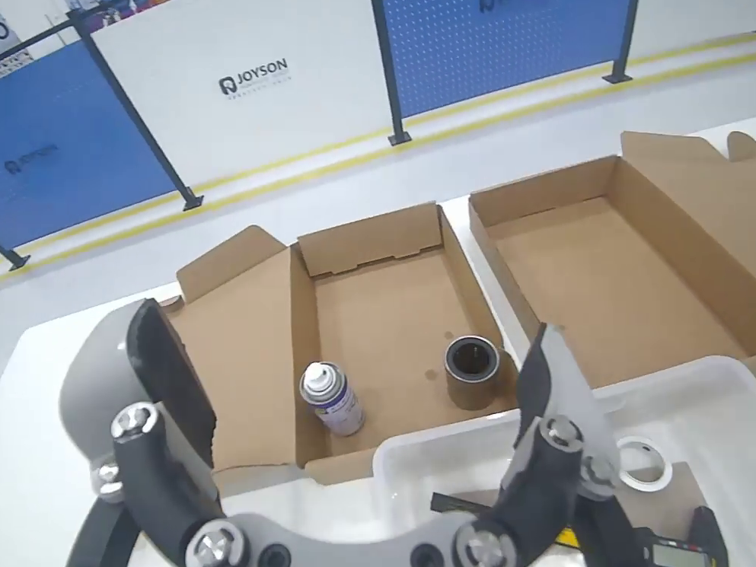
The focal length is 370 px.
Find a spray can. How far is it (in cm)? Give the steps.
Pixel: (331, 402)
Opposite edges: (313, 412), (350, 385)
Size in pixels = √((350 - 313)² + (412 - 385)²) = 46 px
Real size ≈ 4.3 cm
Distance = focal length · real size / size in pixels = 370 · 4.3 / 46 = 34.6 cm
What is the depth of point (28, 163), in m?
2.161
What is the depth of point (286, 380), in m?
0.387
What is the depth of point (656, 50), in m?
2.149
